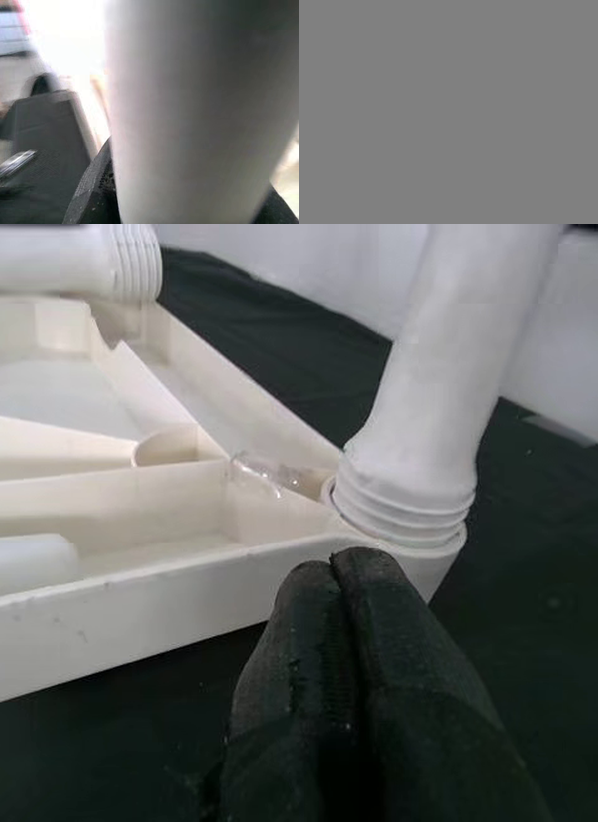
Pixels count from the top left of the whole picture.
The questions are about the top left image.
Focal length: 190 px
Is the blurred white leg at 196,107 less than 2.7 cm away from where the picture was taken? Write 1 for yes and 0 for no.

0

Need depth of point 165,203 from the camera.

6.0 cm

Guess how far point 136,187 is from the lens.

6.0 cm

Point 134,40 is how far from the camera?

4.4 cm

the depth at point 179,203?

6.0 cm

How far away does point 166,91 sit from the point where this was shot?

4.6 cm

What's the z-distance of point 125,59 from the camera?

4.7 cm

